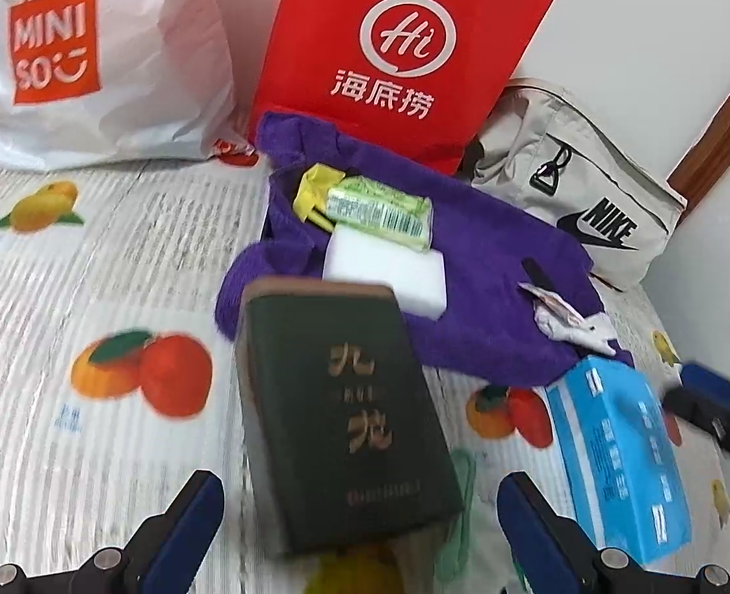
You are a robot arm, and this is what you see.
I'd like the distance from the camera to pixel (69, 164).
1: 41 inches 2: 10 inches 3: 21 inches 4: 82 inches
2
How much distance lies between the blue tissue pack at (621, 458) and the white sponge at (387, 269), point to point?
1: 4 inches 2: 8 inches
2
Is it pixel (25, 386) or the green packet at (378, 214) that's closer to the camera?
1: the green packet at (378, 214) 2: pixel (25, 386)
2
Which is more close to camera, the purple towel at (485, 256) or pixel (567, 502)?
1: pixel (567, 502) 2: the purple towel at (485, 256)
1
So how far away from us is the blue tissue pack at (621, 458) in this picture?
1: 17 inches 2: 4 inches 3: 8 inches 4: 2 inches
3
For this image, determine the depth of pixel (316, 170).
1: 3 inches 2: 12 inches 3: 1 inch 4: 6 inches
2
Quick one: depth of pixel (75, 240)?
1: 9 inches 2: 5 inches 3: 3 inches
1
